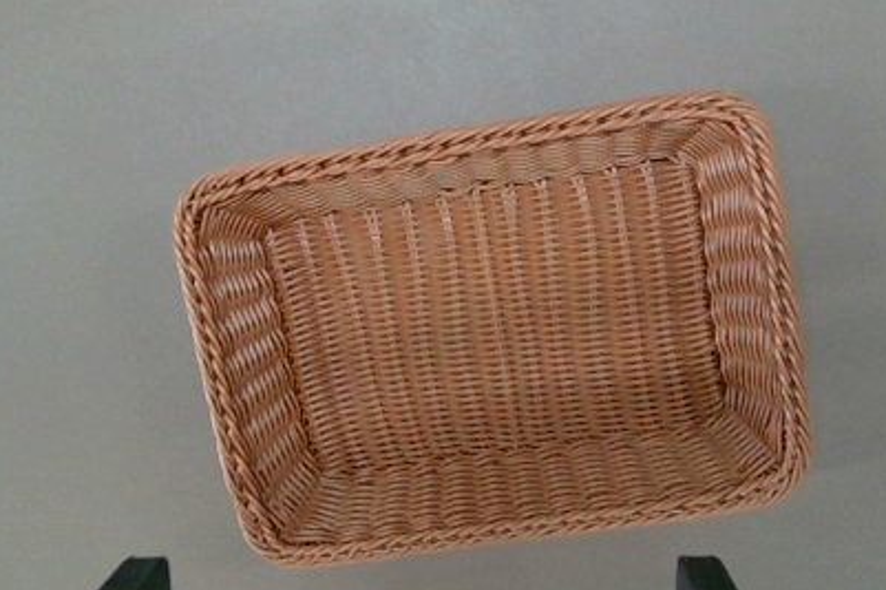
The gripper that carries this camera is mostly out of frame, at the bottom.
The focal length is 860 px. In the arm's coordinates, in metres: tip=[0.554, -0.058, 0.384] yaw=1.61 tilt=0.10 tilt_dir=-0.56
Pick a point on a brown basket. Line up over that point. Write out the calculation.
Brown basket: at (513, 330)
Where the gripper would land: (497, 248)
Offset right in the picture ~ 0.010 m
Offset up in the picture ~ -0.052 m
Picture right, in the arm's axes = (cos(yaw), sin(yaw)) = (cos(1.61), sin(1.61)) = (-0.039, 0.999)
Picture up, in the arm's axes = (-sin(yaw), cos(yaw)) = (-0.999, -0.039)
Move = offset right * picture right + offset up * picture up = 0.010 * (-0.039, 0.999) + (-0.052) * (-0.999, -0.039) = (0.052, 0.012) m
Goal = tip + move = (0.554, -0.058) + (0.052, 0.012) = (0.606, -0.046) m
Length of the move = sqrt(0.052**2 + 0.012**2) = 0.053 m
Lined up to begin with (within 0.02 m)? 0.053 >= 0.02, so no
